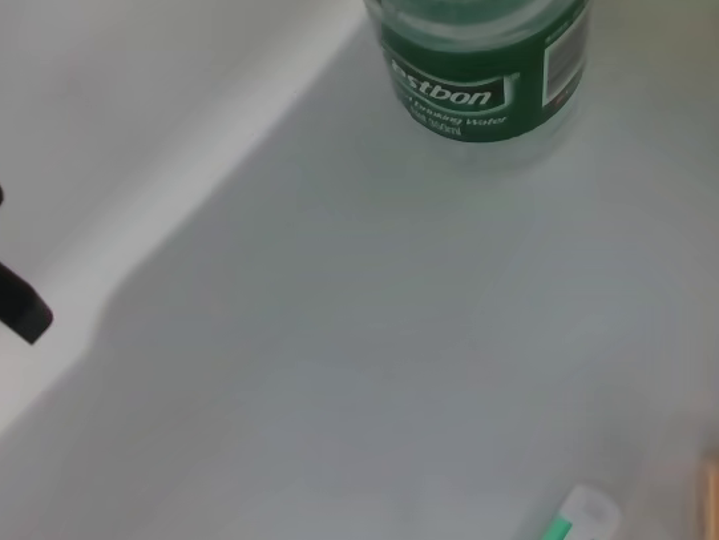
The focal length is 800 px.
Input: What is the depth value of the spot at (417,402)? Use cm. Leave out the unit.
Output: 24.9
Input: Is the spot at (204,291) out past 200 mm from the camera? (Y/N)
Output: Y
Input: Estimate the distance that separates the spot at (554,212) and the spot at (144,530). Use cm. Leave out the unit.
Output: 16.4
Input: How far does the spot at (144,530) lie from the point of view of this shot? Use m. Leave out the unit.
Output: 0.255
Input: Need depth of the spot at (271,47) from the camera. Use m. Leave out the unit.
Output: 0.293
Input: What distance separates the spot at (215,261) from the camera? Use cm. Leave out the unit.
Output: 27.5
